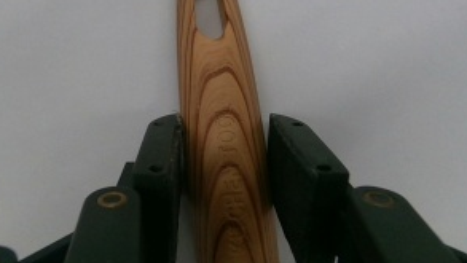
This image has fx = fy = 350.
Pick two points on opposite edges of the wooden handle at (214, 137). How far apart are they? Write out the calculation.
Real size ≈ 2.0 cm
Opposite edges: (187, 141), (261, 132)
Apparent size = sqrt((261 - 187)^2 + (141 - 132)^2) = 75 px
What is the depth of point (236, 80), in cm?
9.0
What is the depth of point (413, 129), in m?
0.11
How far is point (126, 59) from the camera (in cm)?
11.0
